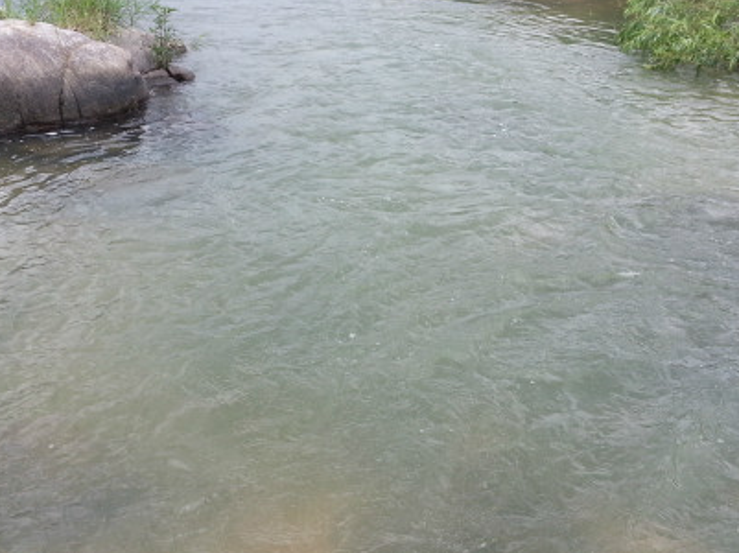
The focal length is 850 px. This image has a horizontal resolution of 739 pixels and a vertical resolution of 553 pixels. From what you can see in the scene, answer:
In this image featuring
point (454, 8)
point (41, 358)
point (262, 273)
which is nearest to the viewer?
point (41, 358)

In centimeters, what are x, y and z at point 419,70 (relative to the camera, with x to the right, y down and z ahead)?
(61, -249, 1029)

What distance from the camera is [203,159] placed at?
7.61 metres

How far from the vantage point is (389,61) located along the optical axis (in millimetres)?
10614

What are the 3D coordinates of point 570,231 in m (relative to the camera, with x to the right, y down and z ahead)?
(1.48, -0.33, 6.22)

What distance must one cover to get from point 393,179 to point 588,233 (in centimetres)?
176

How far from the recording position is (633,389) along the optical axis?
4449 mm

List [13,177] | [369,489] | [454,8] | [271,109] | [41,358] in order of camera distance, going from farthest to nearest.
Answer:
[454,8]
[271,109]
[13,177]
[41,358]
[369,489]

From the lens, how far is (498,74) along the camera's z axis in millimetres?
10287

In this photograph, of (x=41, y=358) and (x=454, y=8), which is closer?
(x=41, y=358)

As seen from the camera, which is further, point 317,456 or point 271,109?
point 271,109

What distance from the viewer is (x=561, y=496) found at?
3.74m

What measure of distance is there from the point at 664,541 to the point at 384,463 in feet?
4.13

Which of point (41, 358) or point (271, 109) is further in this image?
point (271, 109)

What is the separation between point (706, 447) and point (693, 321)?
123cm

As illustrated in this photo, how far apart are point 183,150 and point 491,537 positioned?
5335 mm

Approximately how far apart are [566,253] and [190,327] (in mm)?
2618

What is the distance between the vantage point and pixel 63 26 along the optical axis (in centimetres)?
981

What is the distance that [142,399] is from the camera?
172 inches

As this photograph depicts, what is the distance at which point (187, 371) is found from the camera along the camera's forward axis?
460cm

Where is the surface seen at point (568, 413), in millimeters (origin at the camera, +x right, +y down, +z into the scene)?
(1006, 693, 4271)

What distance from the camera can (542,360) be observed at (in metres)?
4.71

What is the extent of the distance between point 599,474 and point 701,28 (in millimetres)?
9029
